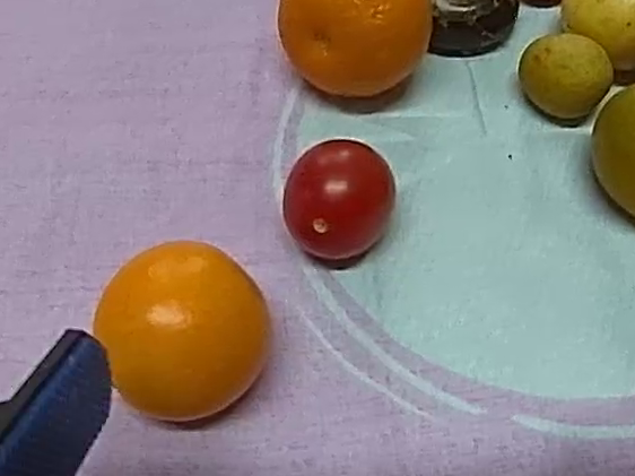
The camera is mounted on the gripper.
If crop_x is updated from the orange at (180, 323)'s center x to the small red tomato at (337, 190)'s center x, does the crop move toward the right or left?
right
To crop the small red tomato at (337, 190) out of the photo while keeping the orange at (180, 323), which edge should you trim from: top or bottom?
top
Viewed upside down, would the orange at (180, 323) look lower in the photo than the small red tomato at (337, 190)?
no
If you ran np.fliplr on the photo, which side would the orange at (180, 323) appear on, left or right?
right
